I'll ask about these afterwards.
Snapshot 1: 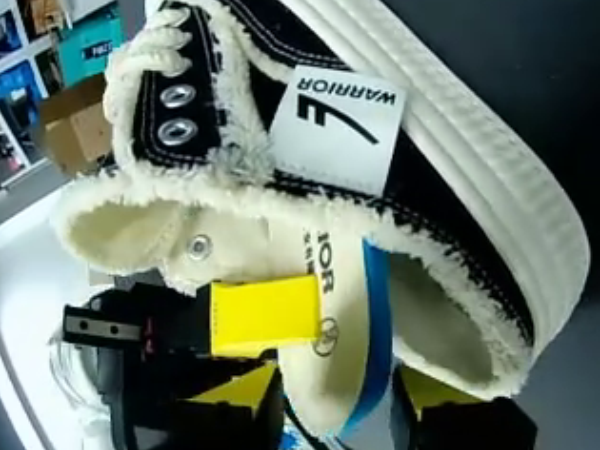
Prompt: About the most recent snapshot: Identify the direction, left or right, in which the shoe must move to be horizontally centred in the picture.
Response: right

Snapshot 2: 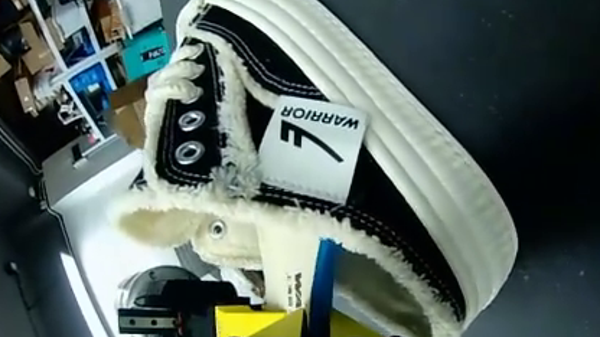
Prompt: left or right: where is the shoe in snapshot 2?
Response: right

